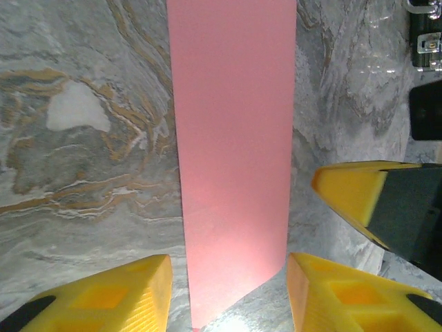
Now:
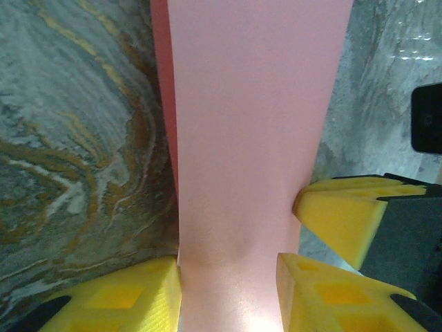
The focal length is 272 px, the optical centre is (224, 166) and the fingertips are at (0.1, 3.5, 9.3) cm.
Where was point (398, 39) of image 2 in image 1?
[348, 55]
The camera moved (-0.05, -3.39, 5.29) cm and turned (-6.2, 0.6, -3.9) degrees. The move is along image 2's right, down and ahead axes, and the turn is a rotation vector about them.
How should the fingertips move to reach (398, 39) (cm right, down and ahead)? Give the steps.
Same point in image 1: (348, 55)
Lens distortion: small
Without the rotation = (348, 55) rotated by (6.2, -0.6, 3.9) degrees = (359, 29)
Parallax in x = 359 − 398 = -39 px
Pixels from centre = 359 − 224 = 135 px
Depth = (focal length × move right − pixels from centre × move ahead) ÷ parallax = (272 × (-0.05) − 135 × 5.29) ÷ (-39) = (-13.6 − 714.15) ÷ (-39) = -727.75 ÷ (-39) = 18.7 cm
Right of the camera ≈ 12.1 cm
Down from the camera ≈ -8.8 cm
From the fingertips = (right, down, depth) − fingertips = (12.1, -8.8, 18.7) − (0.1, 3.5, 9.3) = (12.0, -12.3, 9.4) cm
Between the fingers? no
